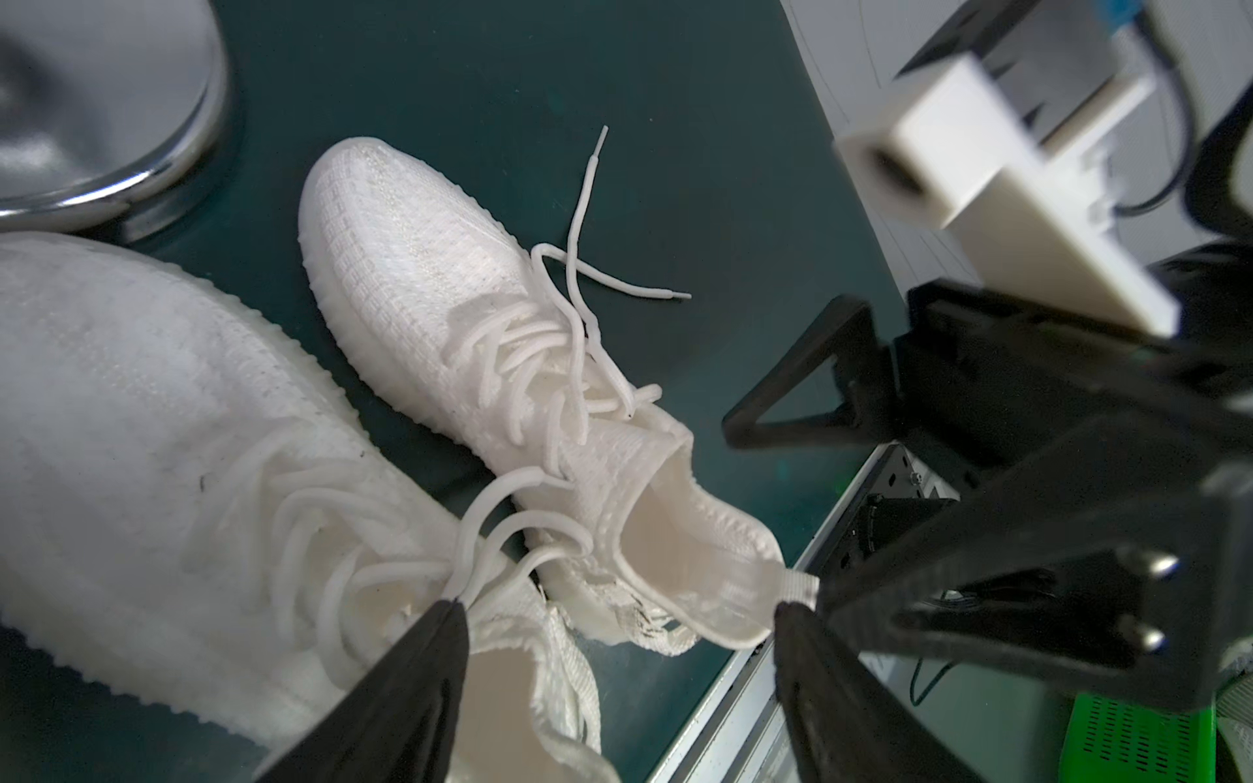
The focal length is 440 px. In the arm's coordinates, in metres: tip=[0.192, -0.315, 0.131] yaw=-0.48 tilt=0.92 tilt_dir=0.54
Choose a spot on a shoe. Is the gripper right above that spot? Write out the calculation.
Shoe: pixel (224, 552)
Where the gripper would land: (521, 591)
Offset right in the picture ≈ -0.078 m
Offset up in the picture ≈ 0.013 m
Picture right, in the arm's axes = (cos(yaw), sin(yaw)) = (cos(-0.48), sin(-0.48)) = (0.887, -0.462)
Picture up, in the arm's axes = (-sin(yaw), cos(yaw)) = (0.462, 0.887)
Move = offset right × picture right + offset up × picture up = -0.078 × (0.887, -0.462) + 0.013 × (0.462, 0.887) = (-0.063, 0.048) m
New position = tip + move = (0.192, -0.315) + (-0.063, 0.048) = (0.129, -0.267) m
Distance to move = √((-0.063)² + 0.048²) = 0.079 m
Lined up (within 0.02 m)? 0.079 ≥ 0.02, so no
